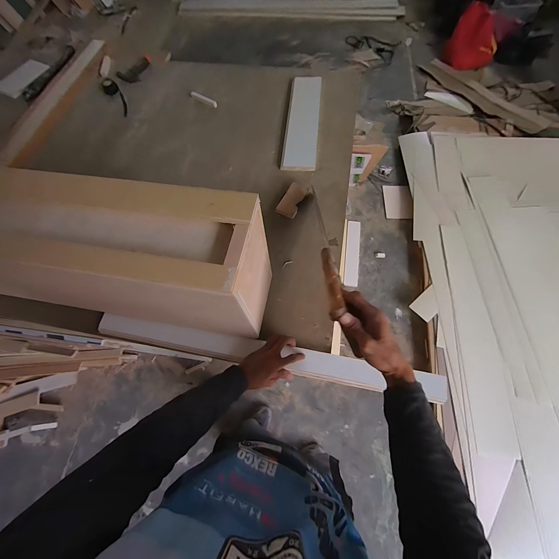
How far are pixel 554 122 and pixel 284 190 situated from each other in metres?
2.33

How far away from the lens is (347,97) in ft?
3.15

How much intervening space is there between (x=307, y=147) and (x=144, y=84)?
740 mm

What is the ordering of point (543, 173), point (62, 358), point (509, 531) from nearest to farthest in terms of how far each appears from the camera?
point (509, 531)
point (62, 358)
point (543, 173)

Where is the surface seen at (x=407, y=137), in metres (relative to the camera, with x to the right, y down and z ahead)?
(0.907, -1.003, 1.824)

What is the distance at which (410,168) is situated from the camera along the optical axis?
5.668 feet

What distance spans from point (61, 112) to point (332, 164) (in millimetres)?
1052

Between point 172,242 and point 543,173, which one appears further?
point 543,173

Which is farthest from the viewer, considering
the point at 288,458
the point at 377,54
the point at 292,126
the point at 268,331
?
the point at 377,54

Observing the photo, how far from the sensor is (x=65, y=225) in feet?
1.32

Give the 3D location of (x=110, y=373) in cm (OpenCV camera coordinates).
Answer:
(-90.9, 50.4, 138.6)

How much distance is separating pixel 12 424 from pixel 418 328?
2134 mm

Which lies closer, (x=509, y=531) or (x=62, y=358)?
(x=509, y=531)

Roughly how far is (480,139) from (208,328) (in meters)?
2.20

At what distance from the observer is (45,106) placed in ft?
3.30

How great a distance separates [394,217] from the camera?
1690 millimetres

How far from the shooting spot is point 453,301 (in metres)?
1.40

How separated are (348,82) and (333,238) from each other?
696 mm

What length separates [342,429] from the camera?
1221mm

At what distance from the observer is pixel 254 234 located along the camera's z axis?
1.318 feet

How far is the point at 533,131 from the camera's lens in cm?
181.3

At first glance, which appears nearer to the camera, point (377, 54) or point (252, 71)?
point (252, 71)

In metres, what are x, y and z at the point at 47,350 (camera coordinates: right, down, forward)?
(-1.234, 0.379, 1.374)
